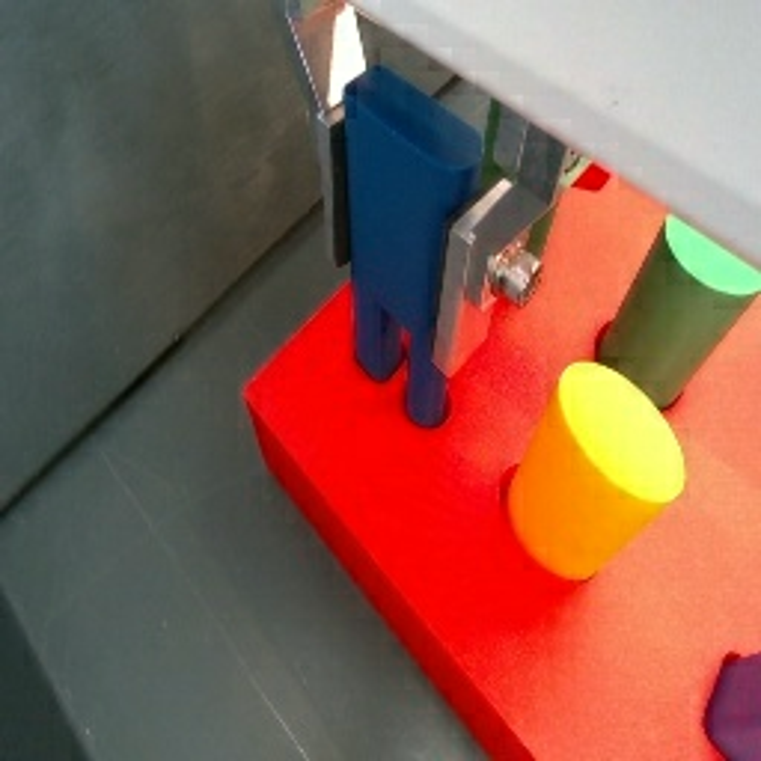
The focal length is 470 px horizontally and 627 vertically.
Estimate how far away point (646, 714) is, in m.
0.139
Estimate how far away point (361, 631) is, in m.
0.194
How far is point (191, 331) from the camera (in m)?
0.259
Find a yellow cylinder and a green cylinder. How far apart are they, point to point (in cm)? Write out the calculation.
Yellow cylinder: pixel (601, 465), depth ≈ 11.8 cm
Green cylinder: pixel (688, 292), depth ≈ 14.8 cm
Gap across the image ≈ 5.7 cm
Depth gap = 14.8 - 11.8 = 3.0 cm
Total distance = √(gap across the image² + depth gap²) = √(5.7² + 3.0²) = 6.4 cm
